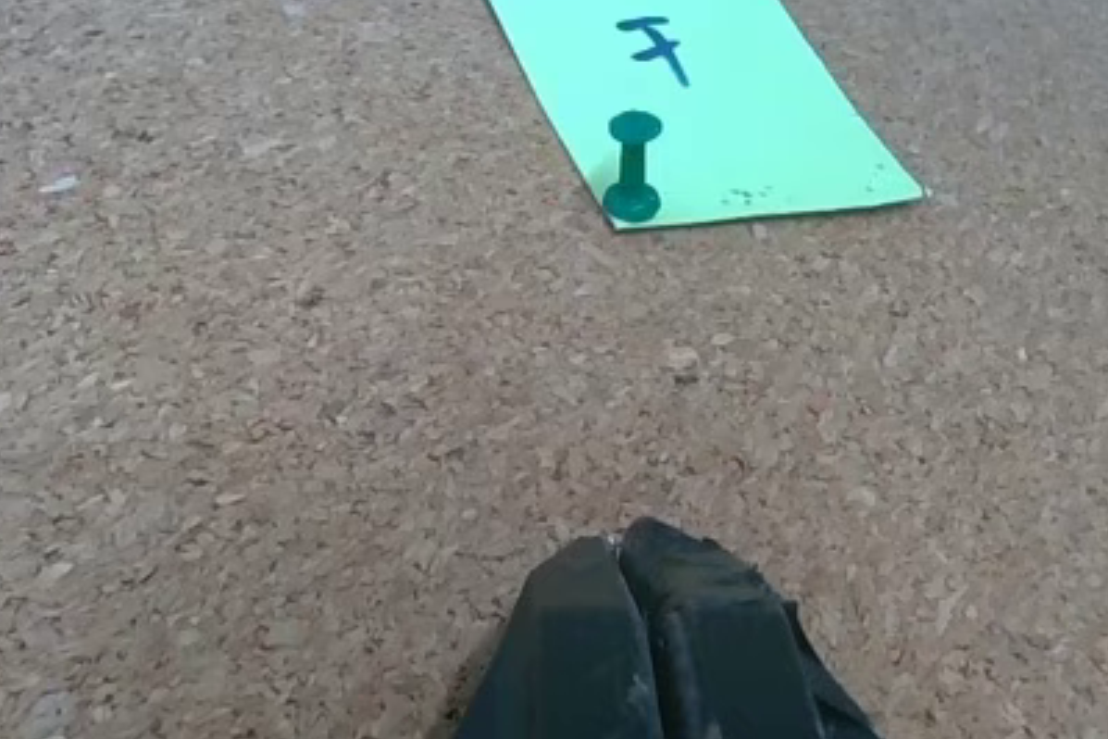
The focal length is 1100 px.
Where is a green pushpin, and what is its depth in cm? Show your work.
Location: (634, 170)
Edges: (629, 221), (633, 113)
Size in the image = sqrt((633 - 629)^2 + (221 - 113)^2) = 108 px
True size: about 1.4 cm
Depth = focal length * true size / size in the image = 1100 * 1.4 / 108 = 14.3 cm
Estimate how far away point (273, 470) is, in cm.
10.8
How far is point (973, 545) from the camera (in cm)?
11.8
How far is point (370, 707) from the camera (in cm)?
9.4
